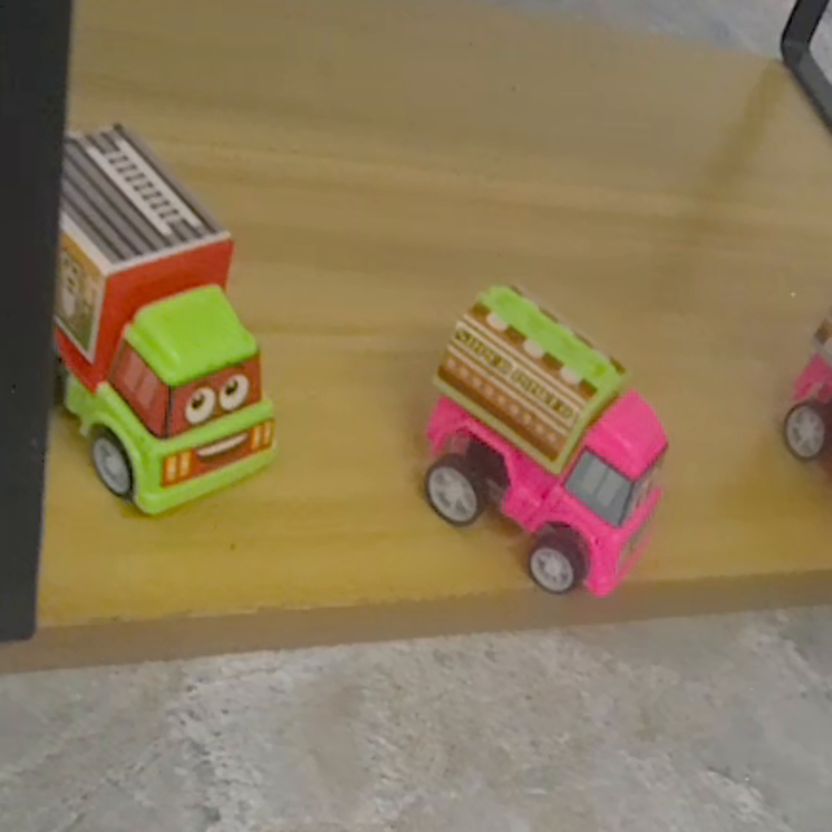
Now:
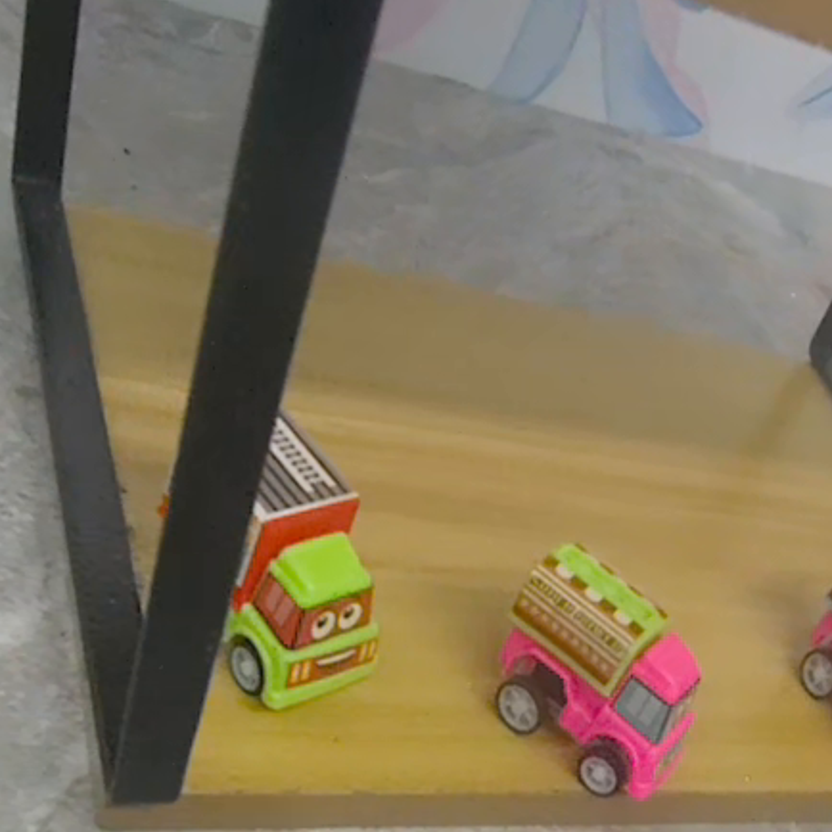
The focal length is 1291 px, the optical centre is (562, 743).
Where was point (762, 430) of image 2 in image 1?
[728, 144]
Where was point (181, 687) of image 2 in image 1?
[6, 488]
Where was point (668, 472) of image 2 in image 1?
[620, 200]
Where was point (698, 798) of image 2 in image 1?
[670, 587]
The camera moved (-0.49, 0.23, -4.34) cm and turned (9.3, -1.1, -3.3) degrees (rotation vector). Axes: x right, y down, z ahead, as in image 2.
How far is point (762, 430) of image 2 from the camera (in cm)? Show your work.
Match in image 1: (728, 144)
Lens distortion: small, but non-square pixels can throw off triangulation
Depth by eye: about 44.4 cm
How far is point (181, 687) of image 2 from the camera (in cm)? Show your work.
Match in image 1: (6, 488)
Lens distortion: small, but non-square pixels can throw off triangulation
Depth by eye: about 22.3 cm
